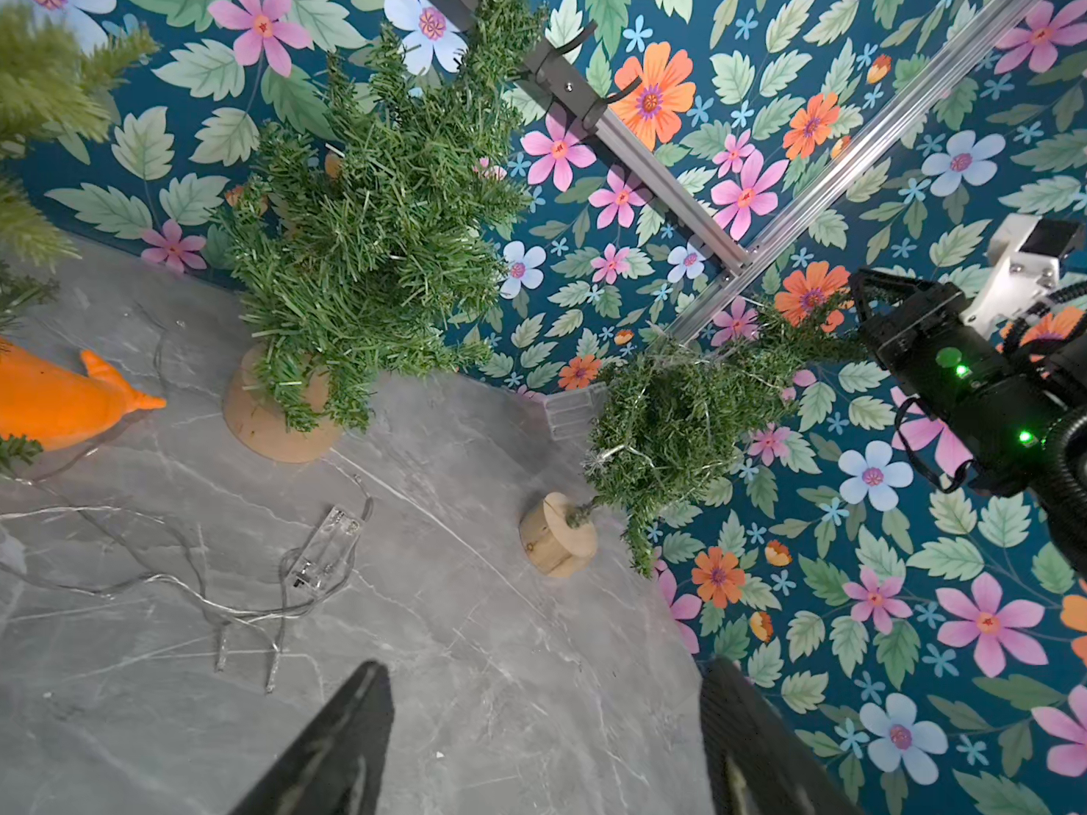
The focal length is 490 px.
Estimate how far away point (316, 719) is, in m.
0.07
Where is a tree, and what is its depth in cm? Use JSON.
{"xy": [366, 258], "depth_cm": 32.9}
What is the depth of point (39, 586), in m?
0.30
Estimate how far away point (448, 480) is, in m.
0.61
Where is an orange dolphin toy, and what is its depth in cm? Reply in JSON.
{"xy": [23, 395], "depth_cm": 31.8}
